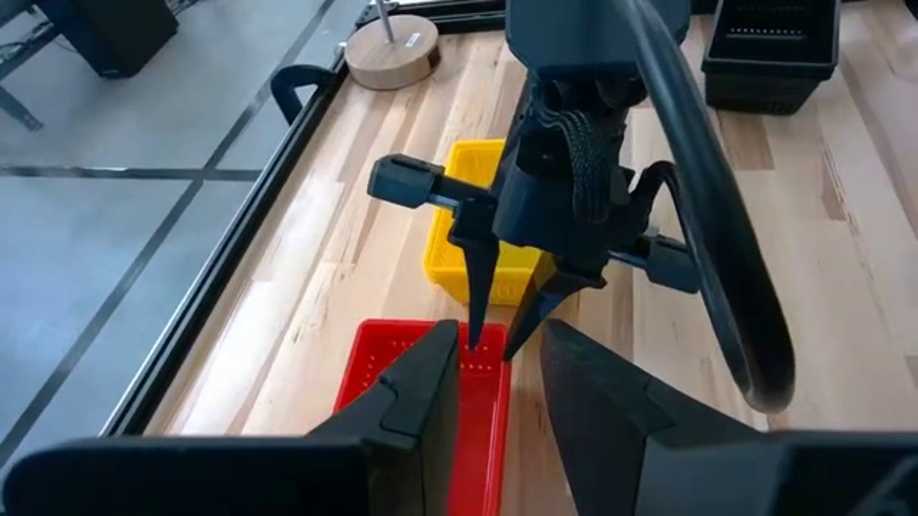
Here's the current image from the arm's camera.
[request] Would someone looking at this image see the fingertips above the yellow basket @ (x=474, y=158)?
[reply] No.
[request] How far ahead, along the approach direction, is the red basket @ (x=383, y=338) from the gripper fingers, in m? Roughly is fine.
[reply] 0.22 m.
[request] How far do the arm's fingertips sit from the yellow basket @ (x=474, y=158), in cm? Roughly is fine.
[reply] 38 cm.
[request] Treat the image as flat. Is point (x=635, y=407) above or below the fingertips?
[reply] Below.
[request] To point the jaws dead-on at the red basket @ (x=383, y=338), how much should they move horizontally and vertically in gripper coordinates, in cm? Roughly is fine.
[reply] Left 7 cm, then down 12 cm.
